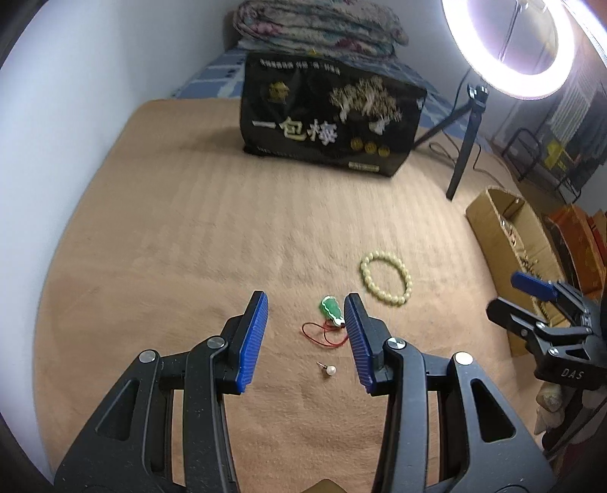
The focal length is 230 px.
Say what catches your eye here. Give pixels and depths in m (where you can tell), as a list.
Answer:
- green pendant (332, 309): 0.208 m
- cardboard box (493, 216): 0.250 m
- tripod (464, 151): 0.295 m
- black printed bag (326, 117): 0.267 m
- red cord (321, 334)
- pearl stud earring (331, 369): 0.177 m

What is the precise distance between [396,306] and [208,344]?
0.197 metres

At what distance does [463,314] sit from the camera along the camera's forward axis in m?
0.222

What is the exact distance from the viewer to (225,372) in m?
0.065

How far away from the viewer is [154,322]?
0.173 m

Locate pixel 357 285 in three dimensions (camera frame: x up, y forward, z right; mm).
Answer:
(-46, 228, 54)

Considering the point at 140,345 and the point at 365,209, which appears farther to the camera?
the point at 365,209

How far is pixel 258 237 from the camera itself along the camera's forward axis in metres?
0.240

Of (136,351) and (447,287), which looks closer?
(136,351)

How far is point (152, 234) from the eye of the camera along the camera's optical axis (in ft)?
0.717

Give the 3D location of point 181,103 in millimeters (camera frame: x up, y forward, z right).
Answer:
(271, 360, -245)

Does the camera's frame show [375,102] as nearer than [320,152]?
Yes

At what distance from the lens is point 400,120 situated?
25.9 cm

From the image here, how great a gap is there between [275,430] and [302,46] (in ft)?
3.663

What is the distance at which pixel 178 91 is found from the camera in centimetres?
45.4

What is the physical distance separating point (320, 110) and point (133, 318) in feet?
1.025

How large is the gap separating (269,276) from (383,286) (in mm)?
117

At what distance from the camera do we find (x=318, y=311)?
207mm
